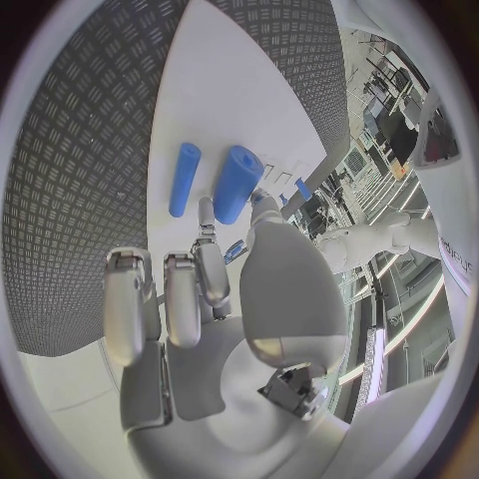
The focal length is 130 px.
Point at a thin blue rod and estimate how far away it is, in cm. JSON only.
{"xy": [185, 177], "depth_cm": 8.5}
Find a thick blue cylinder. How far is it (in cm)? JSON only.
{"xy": [238, 183], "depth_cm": 10.9}
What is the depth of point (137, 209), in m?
0.096
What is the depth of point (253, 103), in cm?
8.4
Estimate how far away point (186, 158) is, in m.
0.077
